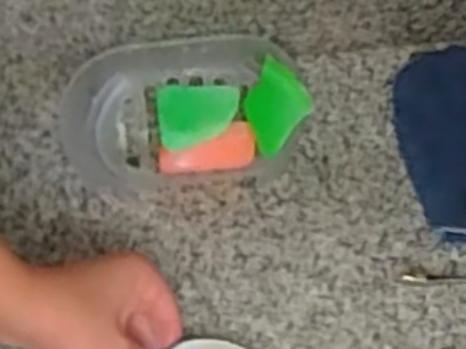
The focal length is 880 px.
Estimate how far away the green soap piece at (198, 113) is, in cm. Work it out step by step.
Endpoints: (155, 109), (239, 109)
Physical span ≈ 5.5 cm
Apparent span = 239 - 155 = 84 px
Distance = focal length · physical span / apparent span = 880 · 5.5 / 84 = 57.6 cm
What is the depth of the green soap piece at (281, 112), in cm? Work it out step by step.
Endpoints: (308, 92), (258, 155)
Physical span ≈ 5.3 cm
Apparent span = √((308 - 258)² + (155 - 92)²) = 80 px
Distance = focal length · physical span / apparent span = 880 · 5.3 / 80 = 58.3 cm
